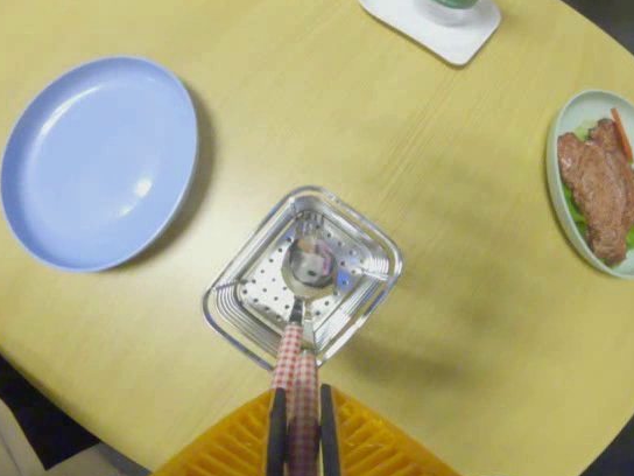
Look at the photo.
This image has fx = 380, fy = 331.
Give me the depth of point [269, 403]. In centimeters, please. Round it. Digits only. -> 13
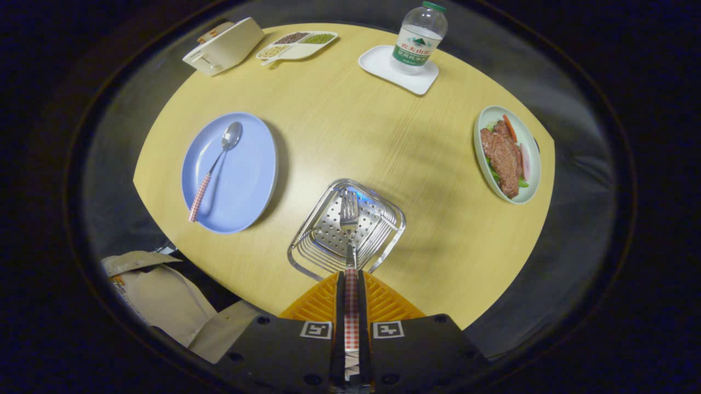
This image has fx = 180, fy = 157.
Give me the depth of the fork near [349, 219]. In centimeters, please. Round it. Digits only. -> 21
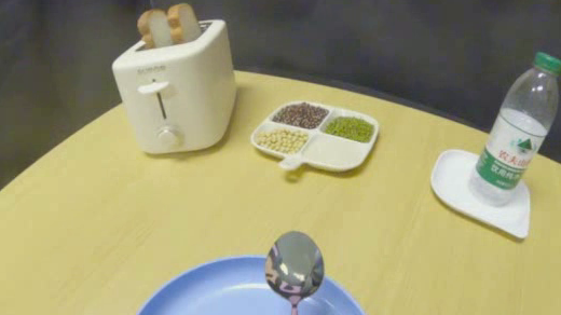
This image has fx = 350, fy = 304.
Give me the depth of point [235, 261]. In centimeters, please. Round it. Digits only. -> 30
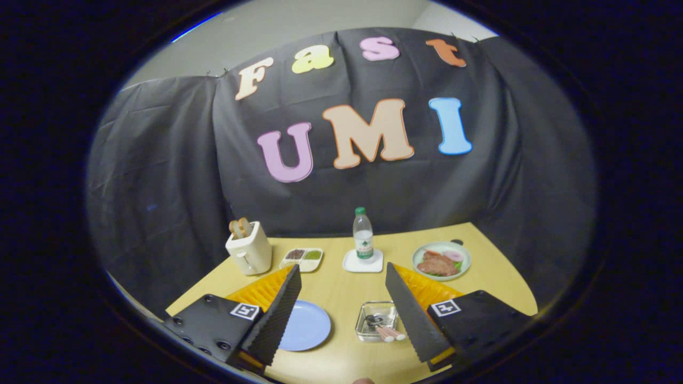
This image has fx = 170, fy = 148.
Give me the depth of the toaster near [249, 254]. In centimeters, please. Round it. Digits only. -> 52
